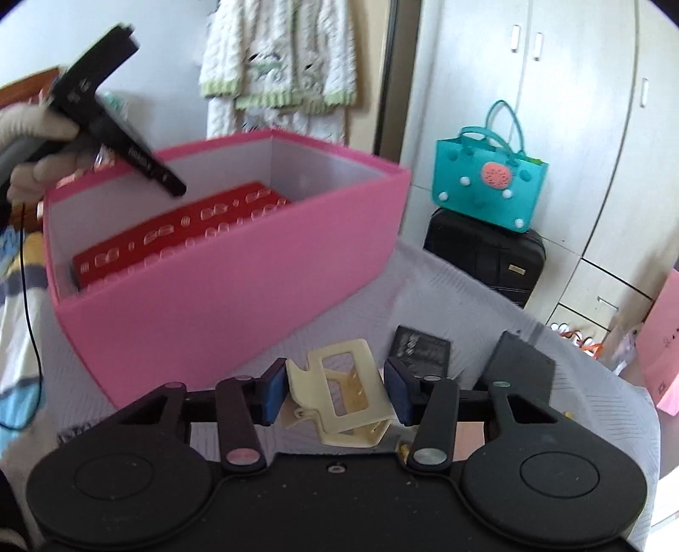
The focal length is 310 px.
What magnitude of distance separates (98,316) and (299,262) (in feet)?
0.42

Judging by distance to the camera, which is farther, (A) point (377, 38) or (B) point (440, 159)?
(A) point (377, 38)

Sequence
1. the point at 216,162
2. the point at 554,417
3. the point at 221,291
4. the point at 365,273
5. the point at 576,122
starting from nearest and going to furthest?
the point at 554,417 → the point at 221,291 → the point at 365,273 → the point at 216,162 → the point at 576,122

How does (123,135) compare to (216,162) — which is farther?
(216,162)

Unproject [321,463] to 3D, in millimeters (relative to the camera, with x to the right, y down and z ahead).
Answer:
(-3, 33, 56)

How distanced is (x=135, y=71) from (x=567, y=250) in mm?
1815

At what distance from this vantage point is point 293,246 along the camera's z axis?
19.4 cm

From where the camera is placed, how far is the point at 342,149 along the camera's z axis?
31.0cm

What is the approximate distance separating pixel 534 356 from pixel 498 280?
65.1 centimetres

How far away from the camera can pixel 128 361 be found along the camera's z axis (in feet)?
0.45

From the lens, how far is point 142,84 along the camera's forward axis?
959mm

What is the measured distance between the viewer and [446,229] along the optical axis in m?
0.81

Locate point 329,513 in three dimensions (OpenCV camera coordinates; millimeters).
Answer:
(-1, 36, 43)

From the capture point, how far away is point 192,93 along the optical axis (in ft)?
3.81

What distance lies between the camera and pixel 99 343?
0.12 metres

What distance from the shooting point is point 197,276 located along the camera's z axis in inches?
5.85

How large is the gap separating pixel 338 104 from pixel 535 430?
1.21 meters

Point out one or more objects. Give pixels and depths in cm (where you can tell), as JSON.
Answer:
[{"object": "cream hair clip", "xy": [340, 399]}, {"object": "grey cloth", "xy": [446, 297], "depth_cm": 29.1}, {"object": "small black packet", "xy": [420, 350], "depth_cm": 23.2}, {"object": "black box", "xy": [520, 367], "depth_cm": 20.0}]
